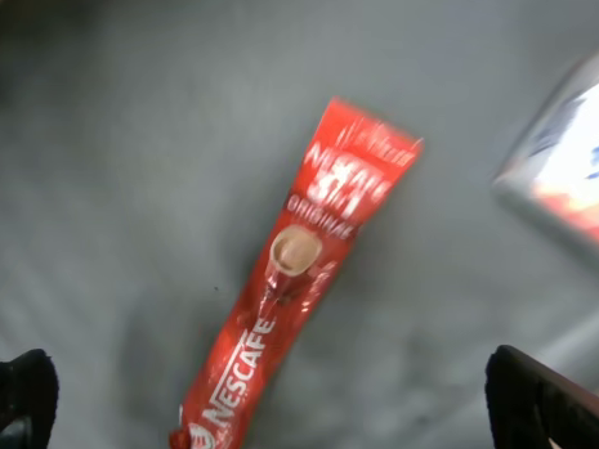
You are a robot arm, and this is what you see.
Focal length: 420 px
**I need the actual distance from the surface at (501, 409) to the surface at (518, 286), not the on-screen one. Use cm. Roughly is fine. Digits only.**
9

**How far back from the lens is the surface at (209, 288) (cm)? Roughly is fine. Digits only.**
16

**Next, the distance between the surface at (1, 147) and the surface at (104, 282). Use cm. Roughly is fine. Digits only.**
6

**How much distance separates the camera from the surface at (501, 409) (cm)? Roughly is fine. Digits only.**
9

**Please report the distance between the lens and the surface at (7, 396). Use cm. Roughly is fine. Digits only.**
7

